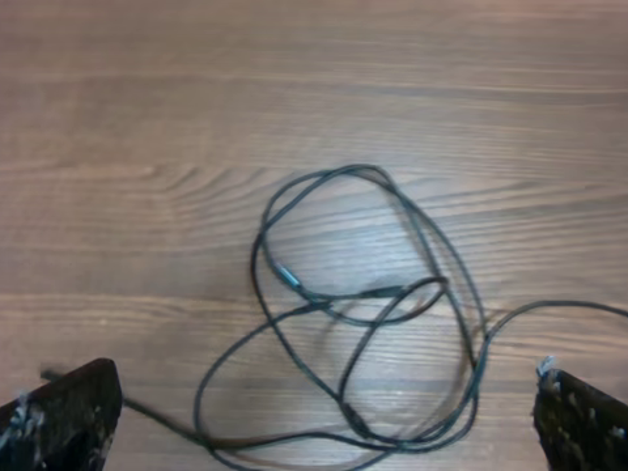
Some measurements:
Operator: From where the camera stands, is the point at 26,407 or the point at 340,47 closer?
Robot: The point at 26,407
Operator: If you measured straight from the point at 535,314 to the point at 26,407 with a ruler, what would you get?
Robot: 0.420 m
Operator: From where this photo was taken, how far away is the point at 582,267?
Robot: 0.404 m
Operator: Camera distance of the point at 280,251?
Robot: 0.399 m
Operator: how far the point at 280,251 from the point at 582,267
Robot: 0.296 m
